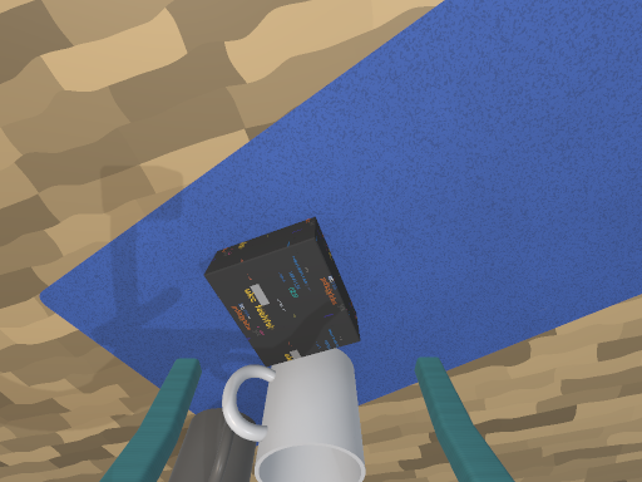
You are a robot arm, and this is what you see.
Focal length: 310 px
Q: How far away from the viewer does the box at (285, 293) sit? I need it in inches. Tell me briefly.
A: The camera depth at the box at (285, 293) is 8.1 inches.
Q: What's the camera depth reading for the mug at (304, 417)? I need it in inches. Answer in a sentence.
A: From the viewpoint of this photo, the mug at (304, 417) is 8.3 inches away.
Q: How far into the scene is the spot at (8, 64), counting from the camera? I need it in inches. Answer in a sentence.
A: In camera coordinates, the spot at (8, 64) has a depth of 6.7 inches.
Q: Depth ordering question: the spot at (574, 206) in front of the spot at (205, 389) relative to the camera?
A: yes
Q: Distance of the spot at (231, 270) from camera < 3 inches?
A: no
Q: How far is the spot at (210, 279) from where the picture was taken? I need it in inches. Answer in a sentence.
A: From the viewpoint of this photo, the spot at (210, 279) is 7.8 inches away.
